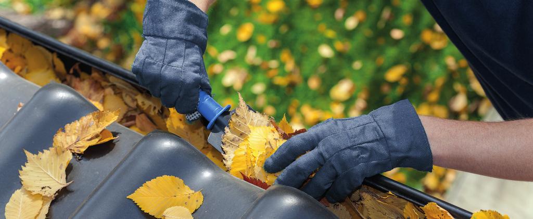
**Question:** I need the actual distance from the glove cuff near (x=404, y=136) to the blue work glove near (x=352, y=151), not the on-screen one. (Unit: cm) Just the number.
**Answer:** 7.6

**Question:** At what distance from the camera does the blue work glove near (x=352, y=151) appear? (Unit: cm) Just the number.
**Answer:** 91.7

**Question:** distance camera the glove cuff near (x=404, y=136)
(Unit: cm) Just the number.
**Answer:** 91.9

